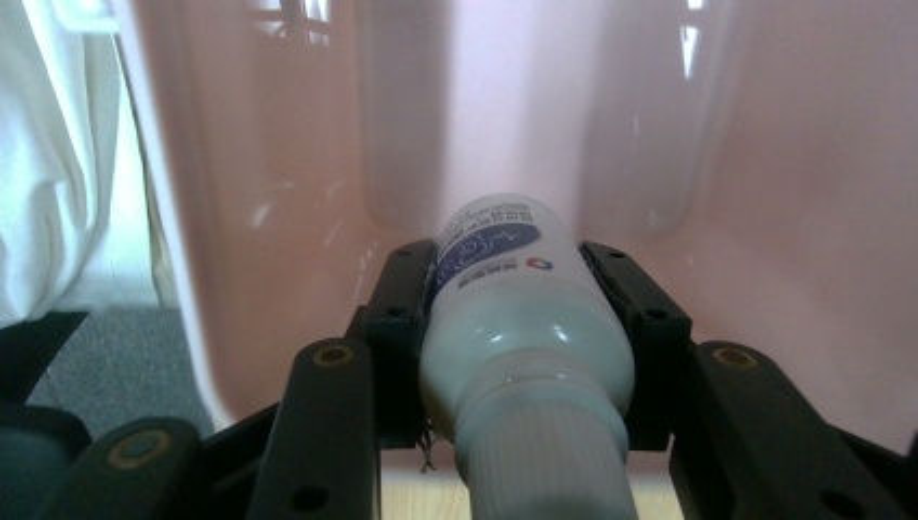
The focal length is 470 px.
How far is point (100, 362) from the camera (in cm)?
103.4
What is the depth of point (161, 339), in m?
1.004
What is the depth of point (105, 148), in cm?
22.2
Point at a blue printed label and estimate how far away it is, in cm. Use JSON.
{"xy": [492, 241], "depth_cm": 8.7}
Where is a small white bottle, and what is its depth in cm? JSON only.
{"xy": [527, 362], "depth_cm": 6.4}
